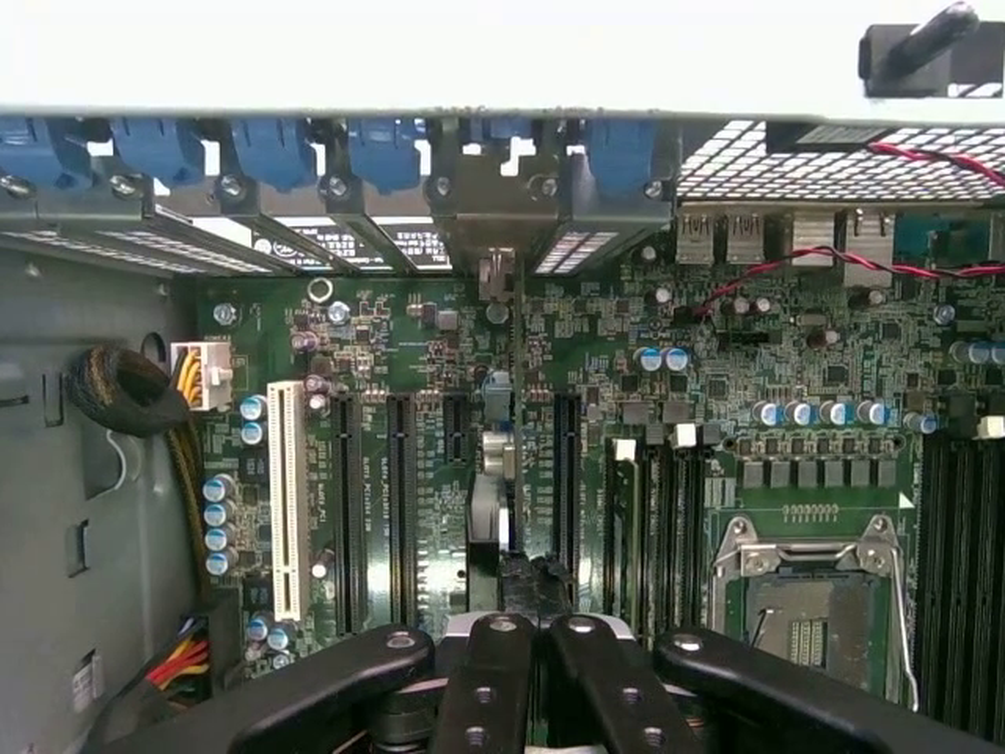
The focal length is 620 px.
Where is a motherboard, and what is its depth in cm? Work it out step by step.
Position in the image: (713, 462)
Edges: (205, 444), (922, 477)
Span in the image = sqrt((922 - 205)^2 + (477 - 444)^2) = 718 px
Physical span ≈ 27.4 cm
Distance from the camera = focal length * physical span / span in the image = 620 * 27.4 / 718 = 23.7 cm
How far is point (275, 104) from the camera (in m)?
0.077
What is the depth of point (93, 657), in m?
0.178
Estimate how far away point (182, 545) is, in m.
0.227
